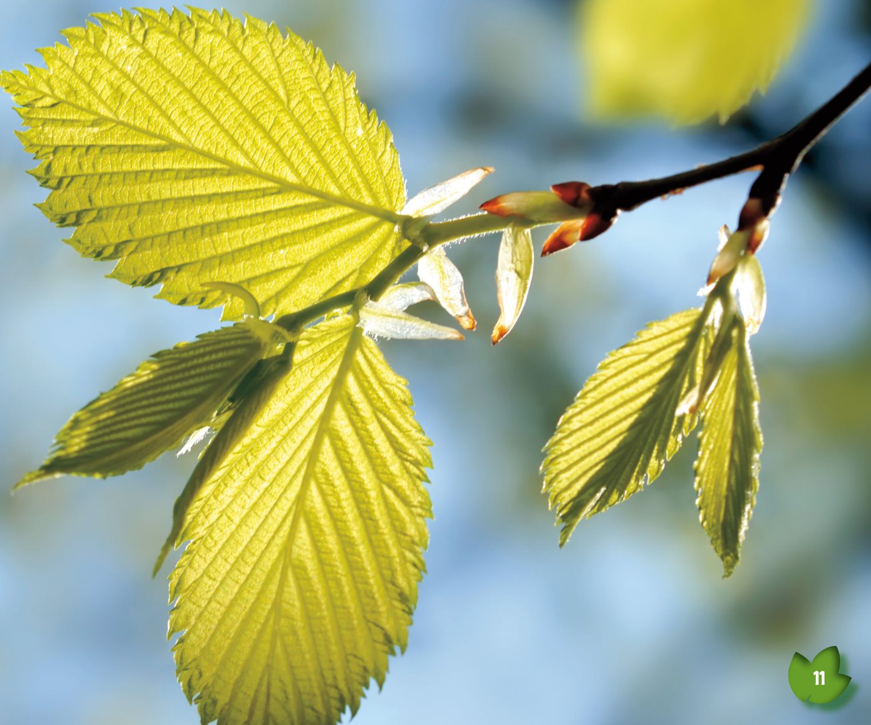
The yellow-green foliage at (729, 450): how long?
A. 1.4 in
B. 2.8 in
A. 1.4 in
Quick question, how long is the cluster of buds at (554, 211)?
0.7 in.
Give me a length estimate for the white bud sheath at (512, 277).
0.6 in.
Width across the cluster of buds at (554, 211), please.
0.4 in.
how long the large backlit leaf at (158, 404) is?
A. 6.8 in
B. 2.4 in
C. 1.5 in
D. 4.1 in
C. 1.5 in
How far should the jaws open to grab the yellow-green foliage at (729, 450)?
0.3 in.
